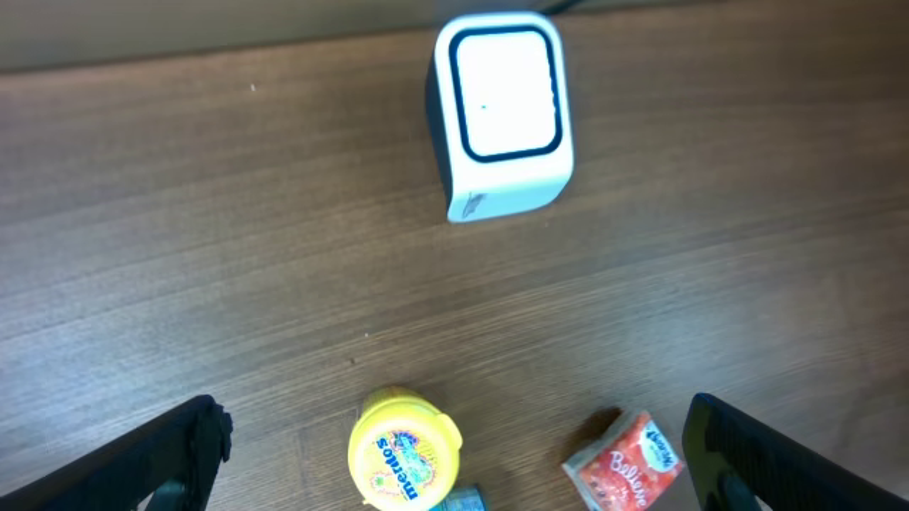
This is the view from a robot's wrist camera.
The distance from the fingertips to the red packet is 27.0 centimetres.
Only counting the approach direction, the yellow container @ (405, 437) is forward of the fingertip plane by 9.2 centimetres.
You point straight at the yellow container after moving 2.4 centimetres to the left and 10.7 centimetres down.
